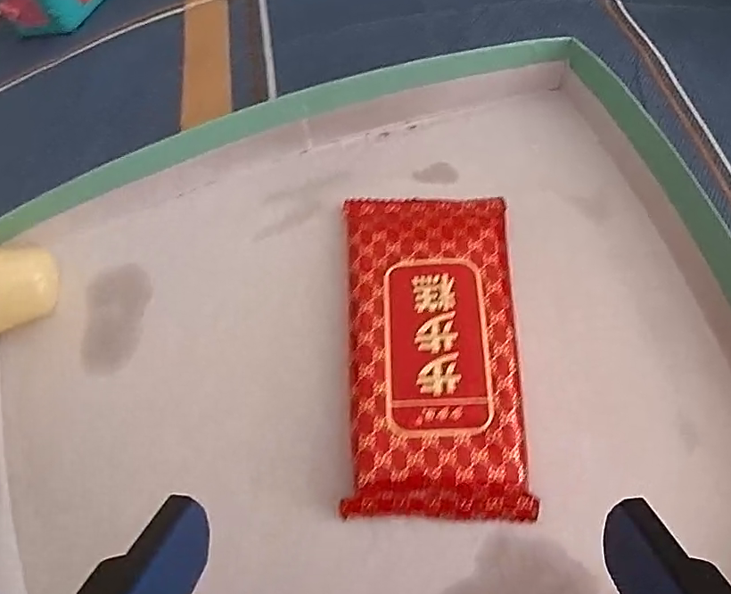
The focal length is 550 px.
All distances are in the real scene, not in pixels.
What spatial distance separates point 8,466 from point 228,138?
0.522 ft

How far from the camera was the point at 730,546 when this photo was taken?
5.57 inches

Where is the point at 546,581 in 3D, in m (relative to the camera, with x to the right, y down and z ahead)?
(0.055, 0.087, 0.146)

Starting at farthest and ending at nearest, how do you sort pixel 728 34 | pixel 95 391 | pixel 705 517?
pixel 728 34 → pixel 95 391 → pixel 705 517

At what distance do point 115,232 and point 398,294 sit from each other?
12.8cm

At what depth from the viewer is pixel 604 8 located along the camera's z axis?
0.855 feet

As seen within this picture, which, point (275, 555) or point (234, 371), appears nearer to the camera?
point (275, 555)

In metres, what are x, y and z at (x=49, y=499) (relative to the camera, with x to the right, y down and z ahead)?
(-0.121, 0.072, 0.172)

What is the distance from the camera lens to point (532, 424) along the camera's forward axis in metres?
0.17

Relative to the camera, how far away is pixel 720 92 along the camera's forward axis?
0.23 metres

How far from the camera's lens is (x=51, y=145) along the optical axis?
0.820 ft

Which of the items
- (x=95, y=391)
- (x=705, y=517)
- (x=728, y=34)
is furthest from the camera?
(x=728, y=34)

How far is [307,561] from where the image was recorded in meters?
0.16

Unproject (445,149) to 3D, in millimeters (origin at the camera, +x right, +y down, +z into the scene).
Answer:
(32, -61, 220)

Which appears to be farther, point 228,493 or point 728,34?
point 728,34

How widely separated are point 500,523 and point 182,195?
0.18 metres

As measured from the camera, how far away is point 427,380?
0.542ft

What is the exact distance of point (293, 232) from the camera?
20.9cm

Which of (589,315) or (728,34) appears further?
(728,34)

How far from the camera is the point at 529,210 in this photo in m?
0.20

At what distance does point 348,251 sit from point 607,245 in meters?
0.10

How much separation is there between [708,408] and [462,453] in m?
0.09

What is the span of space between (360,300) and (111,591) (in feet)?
0.41
